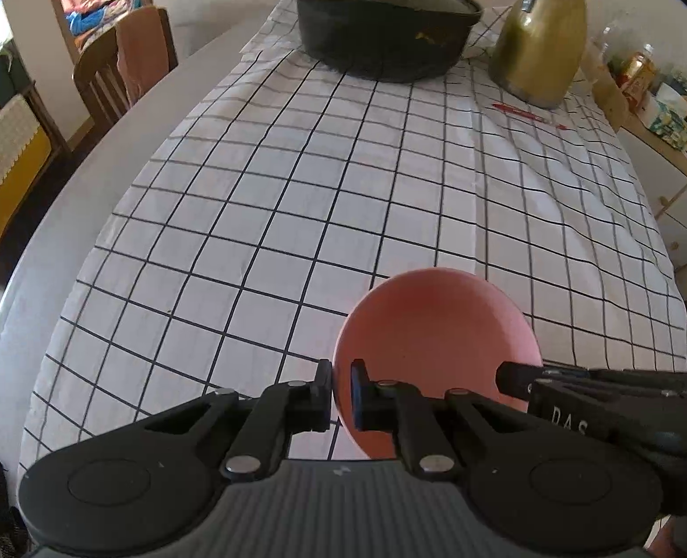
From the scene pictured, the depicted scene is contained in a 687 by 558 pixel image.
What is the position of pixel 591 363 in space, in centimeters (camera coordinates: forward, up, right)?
(22.9, -7.4, 22.3)

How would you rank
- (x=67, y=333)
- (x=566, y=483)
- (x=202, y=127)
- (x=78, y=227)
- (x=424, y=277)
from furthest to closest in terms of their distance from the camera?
1. (x=202, y=127)
2. (x=78, y=227)
3. (x=67, y=333)
4. (x=424, y=277)
5. (x=566, y=483)

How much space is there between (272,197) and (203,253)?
0.258 feet

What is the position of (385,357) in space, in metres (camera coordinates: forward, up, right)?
(0.164, -0.040, 0.021)

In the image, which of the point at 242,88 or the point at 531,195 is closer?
the point at 531,195

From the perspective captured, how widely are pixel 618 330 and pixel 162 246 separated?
44.3 cm

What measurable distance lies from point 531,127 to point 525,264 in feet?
0.824

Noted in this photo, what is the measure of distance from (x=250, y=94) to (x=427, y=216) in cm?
26.9

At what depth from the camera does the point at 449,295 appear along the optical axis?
17.1 centimetres

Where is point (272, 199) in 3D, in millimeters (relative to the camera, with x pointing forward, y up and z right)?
(284, 71, -63)

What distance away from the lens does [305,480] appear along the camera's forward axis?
5.4 centimetres

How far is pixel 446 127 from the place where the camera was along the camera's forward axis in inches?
13.90

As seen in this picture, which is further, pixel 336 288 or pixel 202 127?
pixel 202 127

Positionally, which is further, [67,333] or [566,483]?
[67,333]

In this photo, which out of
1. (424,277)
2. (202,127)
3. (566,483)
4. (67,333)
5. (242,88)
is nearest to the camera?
(566,483)

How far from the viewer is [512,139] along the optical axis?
0.357m

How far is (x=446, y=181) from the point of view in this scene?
1.010ft

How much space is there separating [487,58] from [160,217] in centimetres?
57.6

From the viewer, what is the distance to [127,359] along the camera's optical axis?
209mm

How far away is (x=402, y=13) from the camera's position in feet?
0.912

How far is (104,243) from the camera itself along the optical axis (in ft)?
0.833

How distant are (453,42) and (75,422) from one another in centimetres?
57.3

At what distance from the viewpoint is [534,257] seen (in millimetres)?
275
